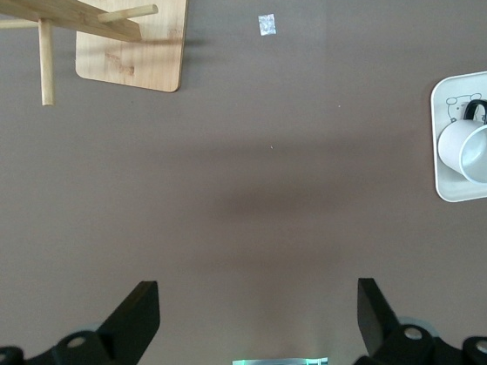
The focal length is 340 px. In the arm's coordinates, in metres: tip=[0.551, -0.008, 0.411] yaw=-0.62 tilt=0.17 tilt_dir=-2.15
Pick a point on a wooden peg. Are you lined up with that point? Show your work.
Wooden peg: at (148, 10)
Spot straight below the gripper: (272, 133)
Offset right in the image: about -0.128 m
Offset up in the image: about 0.169 m
Image right, in the arm's axes = (cos(yaw), sin(yaw)) = (cos(-0.62), sin(-0.62)) = (0.814, -0.581)
Image up, in the arm's axes = (-sin(yaw), cos(yaw)) = (0.581, 0.814)
Move = offset right * image right + offset up * image up = -0.128 * (0.814, -0.581) + 0.169 * (0.581, 0.814) = (-0.006, 0.212) m
New position = tip + move = (0.551, -0.008) + (-0.006, 0.212) = (0.545, 0.204) m
Length of the move = sqrt((-0.006)^2 + 0.212^2) = 0.212 m
Lined up (within 0.02 m)? 0.212 >= 0.02, so no
